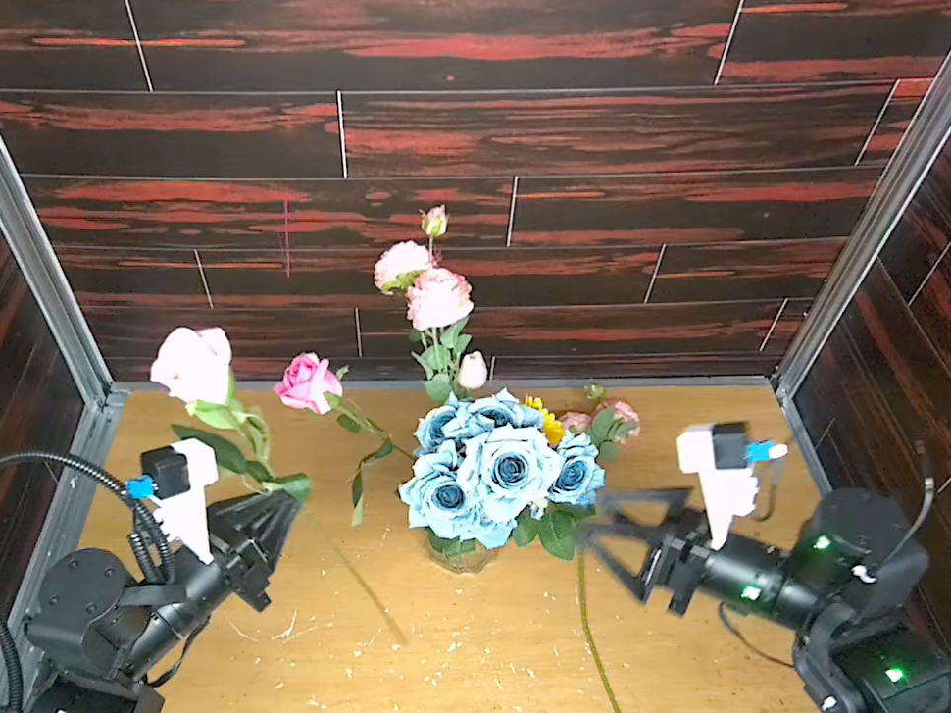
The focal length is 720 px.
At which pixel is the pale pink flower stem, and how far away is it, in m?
(610, 425), 1.086 m
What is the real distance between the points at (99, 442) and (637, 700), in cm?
90.2
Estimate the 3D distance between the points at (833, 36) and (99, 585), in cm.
95.8
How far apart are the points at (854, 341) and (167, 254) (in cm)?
102.9
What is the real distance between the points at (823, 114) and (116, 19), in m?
0.845
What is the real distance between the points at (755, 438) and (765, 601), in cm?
12.3
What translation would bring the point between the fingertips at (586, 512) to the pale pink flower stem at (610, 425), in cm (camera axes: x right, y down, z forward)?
15.2, -9.4, 46.5
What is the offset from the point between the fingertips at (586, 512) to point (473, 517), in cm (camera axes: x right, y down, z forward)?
-9.4, 0.8, 4.2
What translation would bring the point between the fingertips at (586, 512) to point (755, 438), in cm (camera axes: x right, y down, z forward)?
10.9, -6.2, -7.7
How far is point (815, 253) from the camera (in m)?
1.057
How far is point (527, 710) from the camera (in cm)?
88.1
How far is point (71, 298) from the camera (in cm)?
111.7
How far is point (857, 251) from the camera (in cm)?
102.7
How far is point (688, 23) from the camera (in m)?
0.816
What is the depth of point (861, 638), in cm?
52.2
